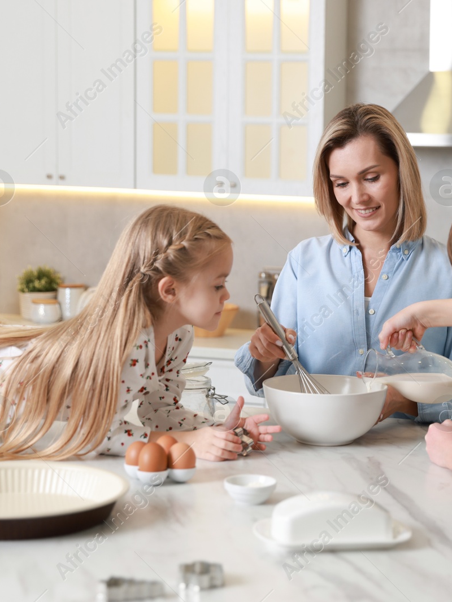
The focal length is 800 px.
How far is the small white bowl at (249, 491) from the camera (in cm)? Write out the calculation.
Edge pixels: (223, 485), (276, 485)
Actual size ≈ 6.9 cm
Size in pixels = 276 - 223 = 53 px
Distance = focal length · actual size / size in pixels = 800 · 6.9 / 53 = 104.2 cm
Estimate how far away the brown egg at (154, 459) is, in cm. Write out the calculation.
Edge pixels: (152, 442), (152, 472)
Actual size ≈ 4.1 cm
Size in pixels = 472 - 442 = 30 px
Distance = focal length · actual size / size in pixels = 800 · 4.1 / 30 = 109.3 cm
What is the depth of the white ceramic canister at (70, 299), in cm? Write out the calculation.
Edge pixels: (65, 283), (65, 320)
Actual size ≈ 15.8 cm
Size in pixels = 320 - 283 = 37 px
Distance = focal length · actual size / size in pixels = 800 · 15.8 / 37 = 341.6 cm
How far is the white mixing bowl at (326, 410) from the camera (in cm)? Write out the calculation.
Edge pixels: (264, 397), (384, 400)
Actual size ≈ 19.7 cm
Size in pixels = √((384 - 264)² + (400 - 397)²) = 120 px
Distance = focal length · actual size / size in pixels = 800 · 19.7 / 120 = 131.3 cm
